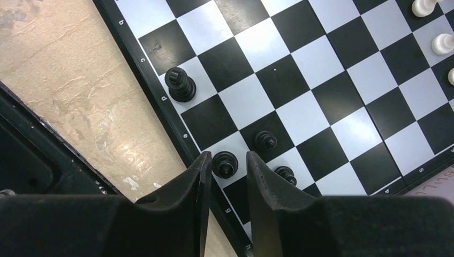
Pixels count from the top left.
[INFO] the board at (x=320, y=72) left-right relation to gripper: right
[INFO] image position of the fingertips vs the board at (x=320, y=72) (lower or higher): lower
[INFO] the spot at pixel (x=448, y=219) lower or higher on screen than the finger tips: lower
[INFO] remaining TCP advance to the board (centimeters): 6.5
